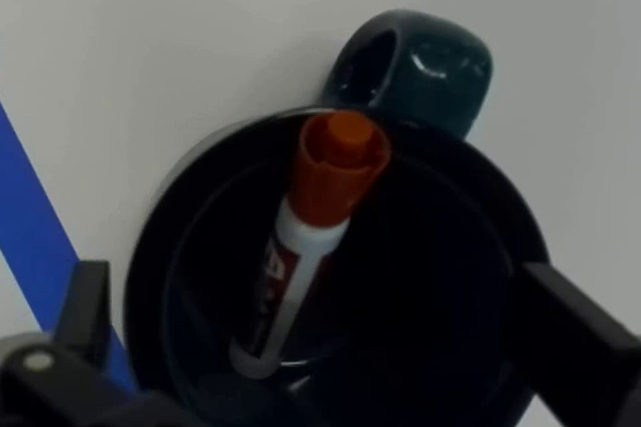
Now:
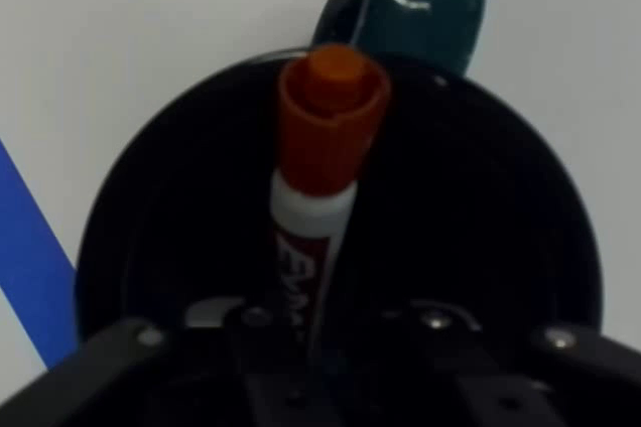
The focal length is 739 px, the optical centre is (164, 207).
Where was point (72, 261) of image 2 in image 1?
[74, 247]
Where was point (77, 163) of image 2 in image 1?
[86, 161]
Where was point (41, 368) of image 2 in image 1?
[43, 342]
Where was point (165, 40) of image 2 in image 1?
[174, 55]
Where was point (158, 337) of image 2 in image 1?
on the gripper
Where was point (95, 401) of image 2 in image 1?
on the gripper
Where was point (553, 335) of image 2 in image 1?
on the gripper
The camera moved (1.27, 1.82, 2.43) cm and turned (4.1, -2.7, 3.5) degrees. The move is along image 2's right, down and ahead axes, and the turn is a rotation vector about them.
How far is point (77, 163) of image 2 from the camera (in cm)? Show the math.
In image 1: (86, 161)
Lens distortion: small
Corrected for the turn = (86, 161) rotated by (-4.1, 2.7, -3.5) degrees = (120, 218)
Parallax in y = 218 − 163 = 55 px
Pixels from centre = 218 − 207 = 11 px
Depth = (focal length × move down − pixels from centre × move ahead) / parallax = (739 × 1.82 − 11 × 2.43) / 55 = (1344.98 − 26.73) / 55 = 1318.25 / 55 = 24.0 cm
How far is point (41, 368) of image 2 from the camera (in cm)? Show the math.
In image 1: (43, 342)
Lens distortion: small
Corrected for the turn = (43, 342) rotated by (-4.1, 2.7, -3.5) degrees = (87, 403)
Parallax in x = 87 − 41 = 46 px
Pixels from centre = 87 − 164 = -77 px
Depth = (focal length × move right − pixels from centre × move ahead) / parallax = (739 × 1.27 − (-77) × 2.43) / 46 = (938.53 − (-187.11)) / 46 = 1125.64 / 46 = 24.5 cm
